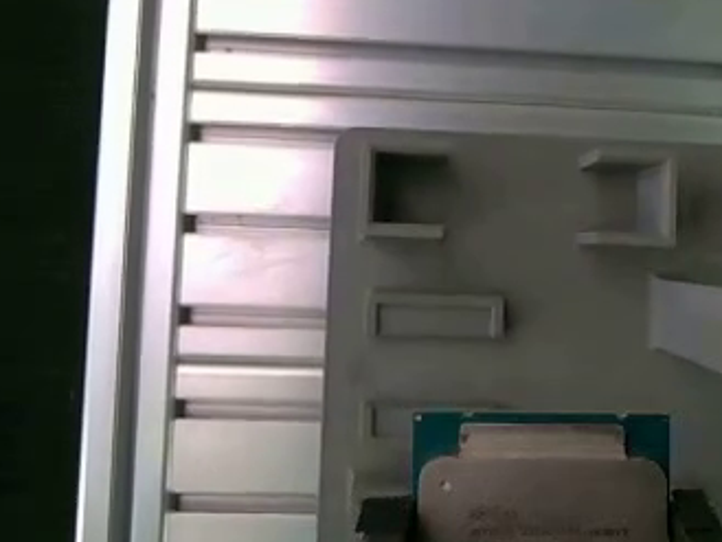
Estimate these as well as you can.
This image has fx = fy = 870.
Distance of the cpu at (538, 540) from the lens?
0.149 m
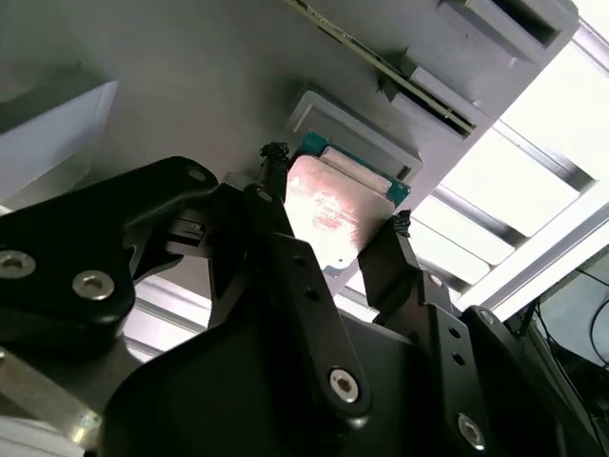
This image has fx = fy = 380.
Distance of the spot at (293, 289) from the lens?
0.077 m
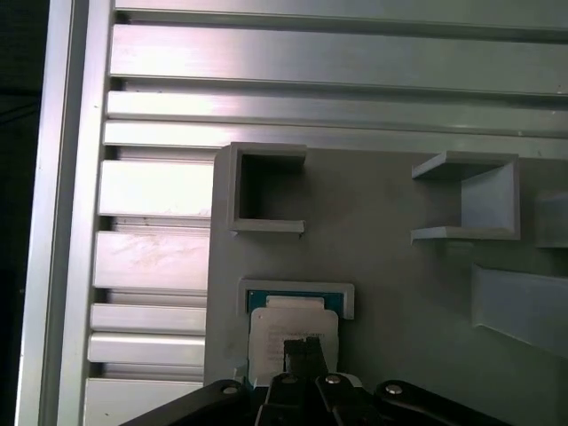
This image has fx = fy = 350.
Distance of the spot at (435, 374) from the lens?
0.185 m
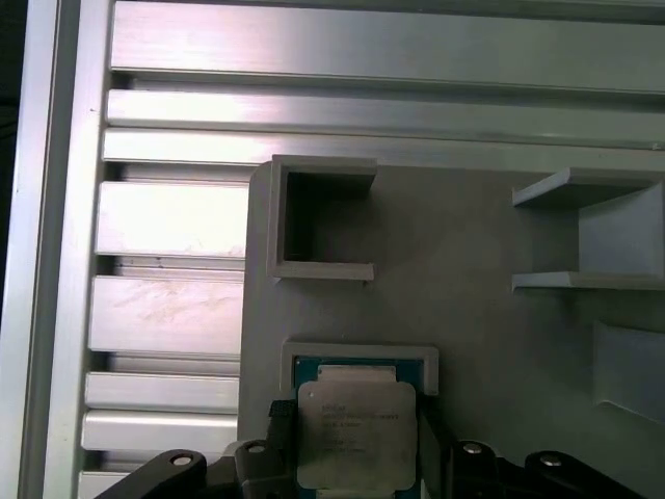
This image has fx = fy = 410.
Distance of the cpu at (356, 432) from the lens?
0.145 m
